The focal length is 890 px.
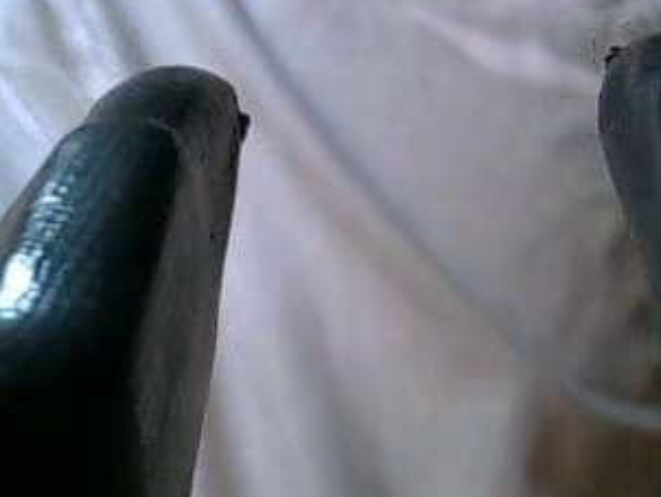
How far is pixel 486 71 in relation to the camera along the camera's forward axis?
0.842 ft

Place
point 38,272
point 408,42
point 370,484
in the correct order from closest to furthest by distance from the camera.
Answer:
point 38,272
point 370,484
point 408,42

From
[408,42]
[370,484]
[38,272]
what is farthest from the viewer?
[408,42]

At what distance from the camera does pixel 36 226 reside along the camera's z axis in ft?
0.212

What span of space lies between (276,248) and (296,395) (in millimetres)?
41

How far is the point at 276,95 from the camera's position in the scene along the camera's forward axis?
26.1cm

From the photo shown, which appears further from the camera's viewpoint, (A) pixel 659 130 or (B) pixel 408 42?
(B) pixel 408 42

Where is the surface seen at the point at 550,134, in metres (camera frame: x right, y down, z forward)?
(0.062, -0.032, 0.241)

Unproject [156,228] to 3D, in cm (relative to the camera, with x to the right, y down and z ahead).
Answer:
(-1.3, -0.2, 6.6)

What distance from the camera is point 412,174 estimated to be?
0.786 ft

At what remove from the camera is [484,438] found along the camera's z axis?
19.8 cm

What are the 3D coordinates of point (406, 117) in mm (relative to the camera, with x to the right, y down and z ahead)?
(22, -38, 251)

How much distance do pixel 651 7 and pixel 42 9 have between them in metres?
0.199

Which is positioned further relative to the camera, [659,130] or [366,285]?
[366,285]

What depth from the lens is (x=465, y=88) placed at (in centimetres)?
25.4

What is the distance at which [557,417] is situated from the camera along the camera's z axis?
20.3 centimetres

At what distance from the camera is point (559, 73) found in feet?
0.830

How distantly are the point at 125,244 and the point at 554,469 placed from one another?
156 mm

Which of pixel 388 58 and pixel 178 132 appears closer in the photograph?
pixel 178 132

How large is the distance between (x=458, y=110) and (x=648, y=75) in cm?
16.8

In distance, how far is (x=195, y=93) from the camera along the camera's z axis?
0.286ft

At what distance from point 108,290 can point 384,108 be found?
199 mm

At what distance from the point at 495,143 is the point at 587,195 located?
0.097ft
